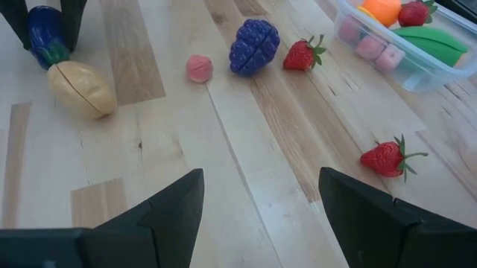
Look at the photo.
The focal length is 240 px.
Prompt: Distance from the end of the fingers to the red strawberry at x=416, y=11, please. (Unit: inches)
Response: It's 12.8 inches.

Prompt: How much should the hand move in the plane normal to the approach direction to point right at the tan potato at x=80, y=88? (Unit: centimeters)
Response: Move the gripper 13.9 centimeters to the left and 2.3 centimeters up.

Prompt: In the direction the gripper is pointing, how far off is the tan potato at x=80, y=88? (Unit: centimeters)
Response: About 10.0 centimeters.

